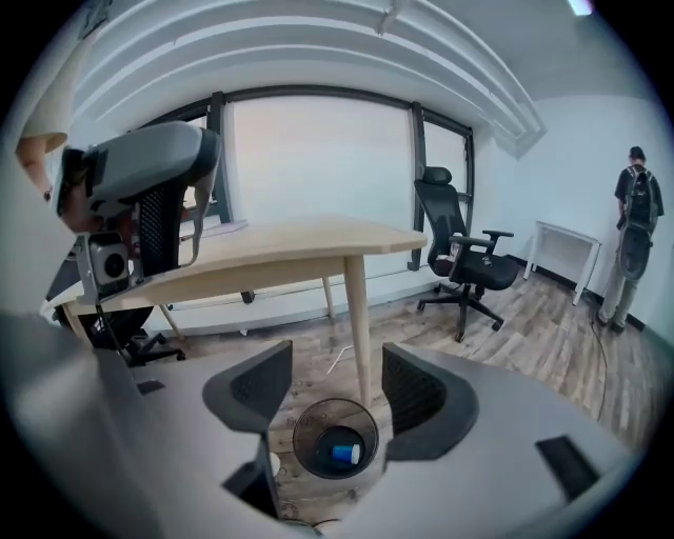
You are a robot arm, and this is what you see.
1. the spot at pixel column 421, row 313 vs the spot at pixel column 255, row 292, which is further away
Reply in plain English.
Farther: the spot at pixel column 255, row 292
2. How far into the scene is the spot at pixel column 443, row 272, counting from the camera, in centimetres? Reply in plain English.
That's 93.0 cm.
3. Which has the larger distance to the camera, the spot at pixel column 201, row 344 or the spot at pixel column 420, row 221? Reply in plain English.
The spot at pixel column 420, row 221, by depth.
